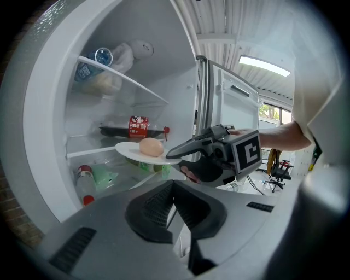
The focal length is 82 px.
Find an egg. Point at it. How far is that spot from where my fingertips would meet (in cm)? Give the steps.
Where the fingertips would meet: at (180, 178), depth ≈ 11.0 cm
Egg: at (151, 147), depth ≈ 17.1 cm
Ahead = object depth − fingertip depth = 17.1 − 11.0 = 6.1 cm
Right of the fingertips ≈ -5.6 cm
Down from the fingertips ≈ -3.9 cm
Distance = √(ahead² + right² + down²) = √(6.1² + (-5.6)² + (-3.9)²) = 9.2 cm
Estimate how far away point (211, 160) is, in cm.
16.4
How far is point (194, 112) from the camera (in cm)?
38.2
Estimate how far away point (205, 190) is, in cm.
7.3
